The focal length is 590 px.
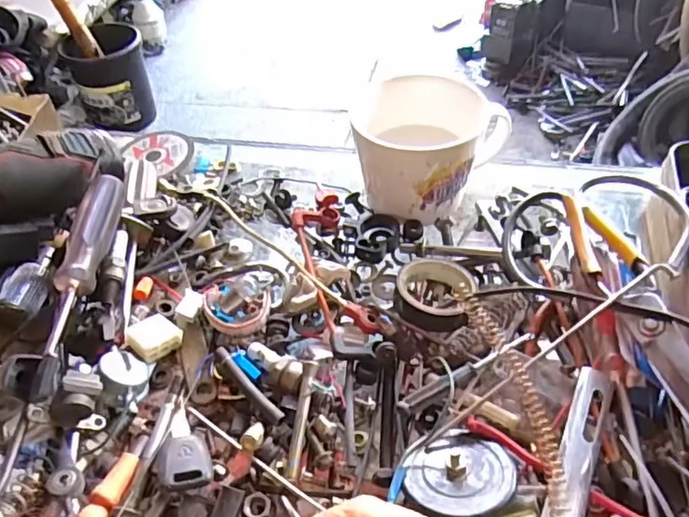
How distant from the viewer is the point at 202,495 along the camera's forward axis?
321 millimetres

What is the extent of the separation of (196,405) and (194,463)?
0.048 meters

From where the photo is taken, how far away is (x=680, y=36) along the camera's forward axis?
2163 mm

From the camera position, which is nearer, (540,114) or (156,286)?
(156,286)

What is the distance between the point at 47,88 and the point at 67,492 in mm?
2467

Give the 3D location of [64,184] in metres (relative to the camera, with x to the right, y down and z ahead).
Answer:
(-0.214, -0.056, 0.441)

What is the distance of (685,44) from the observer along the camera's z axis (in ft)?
7.034

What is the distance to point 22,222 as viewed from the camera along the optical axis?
0.429m

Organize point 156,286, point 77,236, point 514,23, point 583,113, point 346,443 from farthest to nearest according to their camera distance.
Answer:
point 514,23 → point 583,113 → point 156,286 → point 77,236 → point 346,443

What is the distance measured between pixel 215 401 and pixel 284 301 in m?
0.083

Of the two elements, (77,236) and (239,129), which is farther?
(239,129)

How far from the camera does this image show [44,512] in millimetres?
306

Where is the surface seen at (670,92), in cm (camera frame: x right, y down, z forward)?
(109.2, -55.7, 200.2)

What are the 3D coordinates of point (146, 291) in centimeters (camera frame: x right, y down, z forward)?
(-14.4, 2.4, 42.0)

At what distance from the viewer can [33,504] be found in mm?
304

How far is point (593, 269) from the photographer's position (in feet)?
1.178

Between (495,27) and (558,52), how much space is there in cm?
29.8

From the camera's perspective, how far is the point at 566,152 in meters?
2.193

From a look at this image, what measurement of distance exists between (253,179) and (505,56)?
2.363m

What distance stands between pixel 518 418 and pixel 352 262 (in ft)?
0.552

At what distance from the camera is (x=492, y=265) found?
427 mm

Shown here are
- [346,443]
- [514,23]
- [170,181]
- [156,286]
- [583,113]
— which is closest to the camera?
[346,443]

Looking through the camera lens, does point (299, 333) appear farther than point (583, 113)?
No
